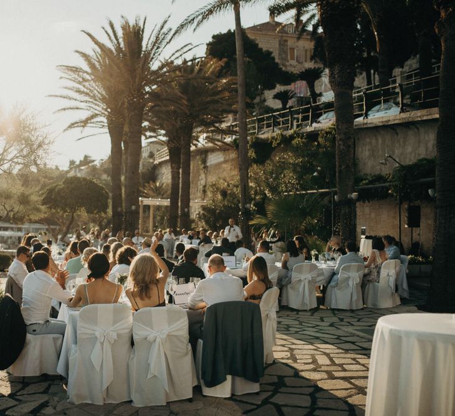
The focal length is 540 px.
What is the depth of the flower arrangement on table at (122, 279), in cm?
707.8
